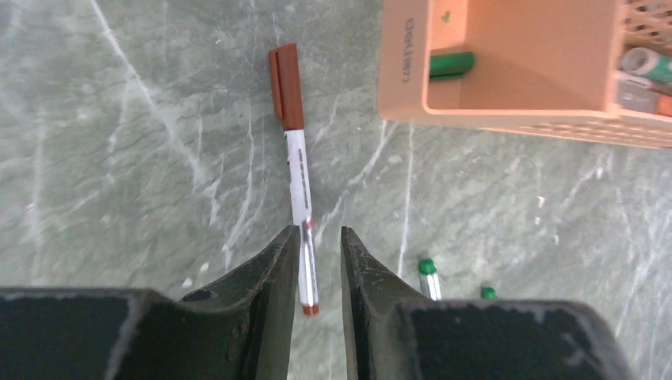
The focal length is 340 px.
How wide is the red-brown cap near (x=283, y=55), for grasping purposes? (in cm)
1.4 cm
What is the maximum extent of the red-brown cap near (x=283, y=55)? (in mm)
40 mm
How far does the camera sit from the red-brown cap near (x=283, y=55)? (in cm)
16.3 cm
